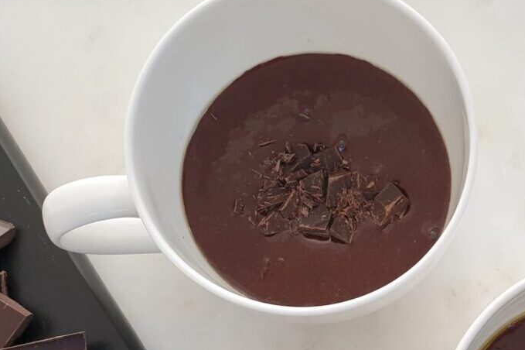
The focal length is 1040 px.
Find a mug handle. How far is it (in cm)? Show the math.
Pixel: (96, 217)
Endpoints: (45, 204), (158, 248)
Span in pixels = √((158 - 45)² + (248 - 204)²) = 121 px
Real span ≈ 3.1 cm
Distance from the camera = focal length · real span / span in pixels = 1040 · 3.1 / 121 = 26.6 cm
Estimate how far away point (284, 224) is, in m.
0.281
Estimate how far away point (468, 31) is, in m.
0.323
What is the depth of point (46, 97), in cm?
32.1
